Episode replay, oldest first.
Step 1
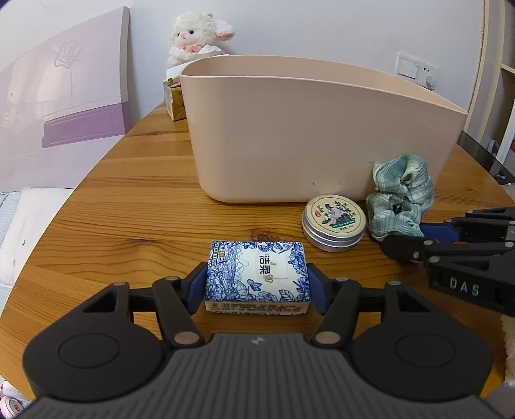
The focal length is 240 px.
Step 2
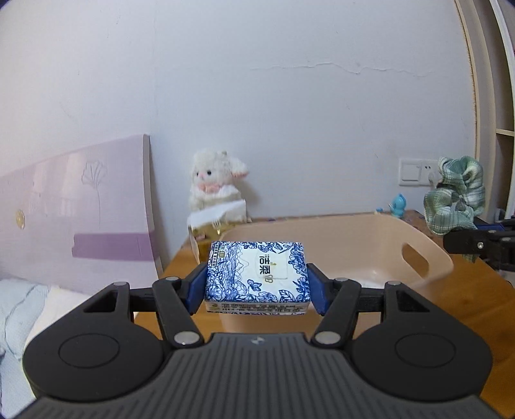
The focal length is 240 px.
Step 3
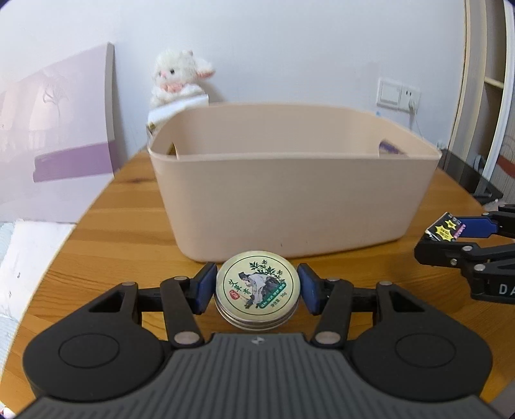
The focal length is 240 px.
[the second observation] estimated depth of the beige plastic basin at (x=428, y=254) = 0.277 m
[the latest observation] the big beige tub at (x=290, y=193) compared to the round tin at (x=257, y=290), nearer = The round tin
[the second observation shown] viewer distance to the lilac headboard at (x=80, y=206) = 0.674 m
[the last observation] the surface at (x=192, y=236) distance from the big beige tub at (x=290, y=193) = 0.093 m
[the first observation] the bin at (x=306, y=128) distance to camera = 0.163 m
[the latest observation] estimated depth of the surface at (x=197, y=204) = 0.180 m
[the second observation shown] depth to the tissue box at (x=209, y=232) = 0.499 m
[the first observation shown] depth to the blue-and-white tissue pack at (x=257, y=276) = 0.135 m
